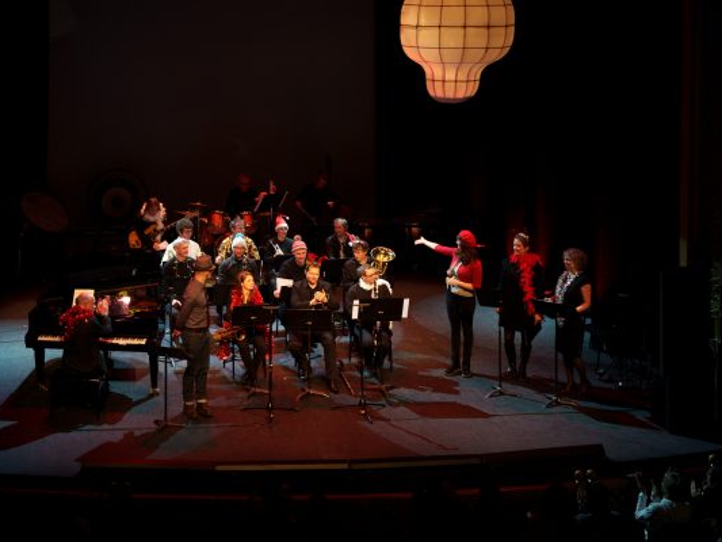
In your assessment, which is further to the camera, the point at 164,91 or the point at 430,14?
the point at 164,91

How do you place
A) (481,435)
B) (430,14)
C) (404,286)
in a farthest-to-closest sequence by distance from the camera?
(404,286)
(481,435)
(430,14)

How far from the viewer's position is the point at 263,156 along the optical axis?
61.8ft

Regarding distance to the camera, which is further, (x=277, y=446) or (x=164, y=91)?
(x=164, y=91)

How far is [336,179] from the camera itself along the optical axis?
19.1 meters

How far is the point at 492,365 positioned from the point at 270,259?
11.2 feet

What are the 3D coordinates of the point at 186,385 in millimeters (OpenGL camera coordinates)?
(-1704, -1116, -10664)

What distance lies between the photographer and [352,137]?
19.0 m

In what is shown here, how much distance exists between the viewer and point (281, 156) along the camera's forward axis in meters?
18.9

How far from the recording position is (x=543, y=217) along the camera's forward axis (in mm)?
15233

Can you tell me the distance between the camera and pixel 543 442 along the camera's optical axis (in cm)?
1002

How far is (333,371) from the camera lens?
38.2ft

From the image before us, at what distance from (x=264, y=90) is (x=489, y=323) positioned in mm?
6368

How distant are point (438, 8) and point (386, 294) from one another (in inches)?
158

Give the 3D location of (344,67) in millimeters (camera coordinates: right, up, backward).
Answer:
(-279, 3502, -18826)

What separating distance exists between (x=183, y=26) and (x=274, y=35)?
5.02 feet

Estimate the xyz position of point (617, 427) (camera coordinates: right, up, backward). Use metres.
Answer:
(2.46, -1.50, -10.58)

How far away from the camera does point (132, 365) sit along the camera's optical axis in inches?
499

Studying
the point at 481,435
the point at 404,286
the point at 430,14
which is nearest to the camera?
the point at 430,14

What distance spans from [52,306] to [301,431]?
2974 millimetres

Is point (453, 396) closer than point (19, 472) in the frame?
No

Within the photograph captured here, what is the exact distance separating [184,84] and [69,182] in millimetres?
2530

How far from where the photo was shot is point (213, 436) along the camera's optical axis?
33.4 feet
